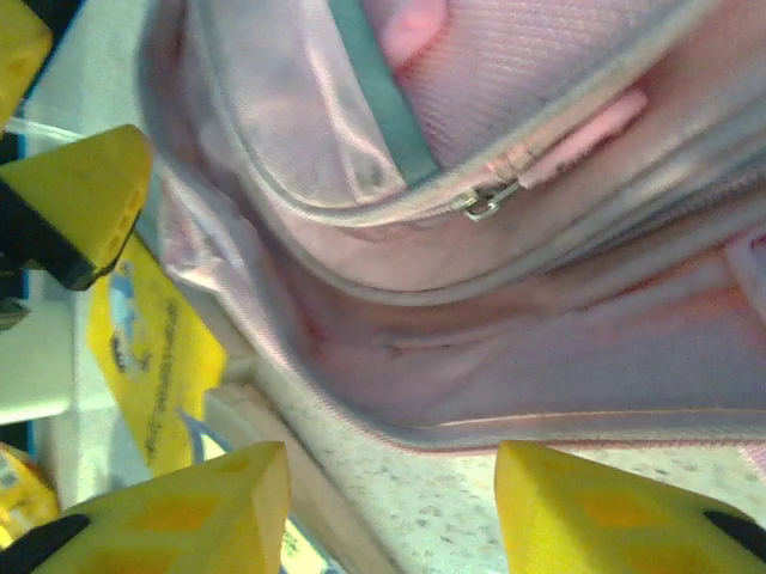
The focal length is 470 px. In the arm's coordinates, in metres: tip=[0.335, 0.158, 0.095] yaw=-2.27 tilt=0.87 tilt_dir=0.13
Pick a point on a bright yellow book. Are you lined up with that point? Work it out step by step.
Bright yellow book: at (158, 355)
Where the gripper would land if lowered vertically: (554, 410)
Error right in the picture: about -0.267 m
Error up in the picture: about 0.010 m
Picture right, in the arm's axes = (cos(yaw), sin(yaw)) = (cos(-2.27), sin(-2.27)) = (-0.644, -0.765)
Picture up, in the arm's axes = (-sin(yaw), cos(yaw)) = (0.765, -0.644)
Move = error right * picture right + error up * picture up = -0.267 * (-0.644, -0.765) + 0.010 * (0.765, -0.644) = (0.180, 0.198) m
Goal = tip + move = (0.335, 0.158) + (0.180, 0.198) = (0.515, 0.356) m
Distance to move = sqrt(0.180^2 + 0.198^2) = 0.268 m
Lined up (within 0.02 m)? 0.268 >= 0.02, so no
